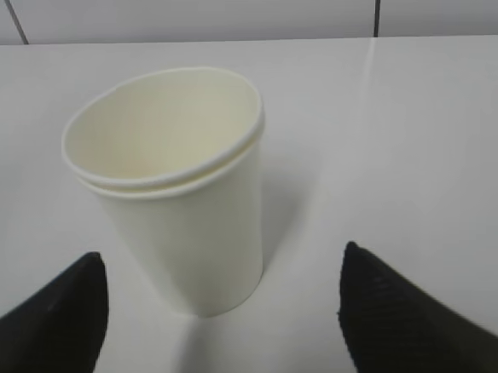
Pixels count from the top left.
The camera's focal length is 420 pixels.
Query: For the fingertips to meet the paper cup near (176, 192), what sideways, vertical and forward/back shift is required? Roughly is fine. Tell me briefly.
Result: Approximately 0.01m left, 0.02m up and 0.02m forward.
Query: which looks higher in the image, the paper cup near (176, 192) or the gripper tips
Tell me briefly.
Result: The paper cup near (176, 192) is higher in the image.
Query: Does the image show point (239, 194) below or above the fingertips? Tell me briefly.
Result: Point (239, 194) appears above the fingertips in the image.
